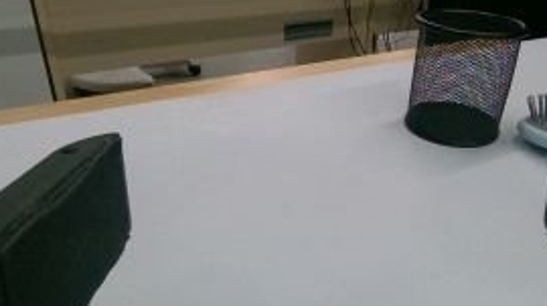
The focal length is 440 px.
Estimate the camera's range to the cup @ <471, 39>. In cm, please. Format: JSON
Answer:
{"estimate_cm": 33}
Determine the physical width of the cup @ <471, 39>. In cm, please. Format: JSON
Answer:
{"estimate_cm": 8}
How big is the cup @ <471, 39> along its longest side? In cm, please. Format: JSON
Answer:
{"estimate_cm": 13}
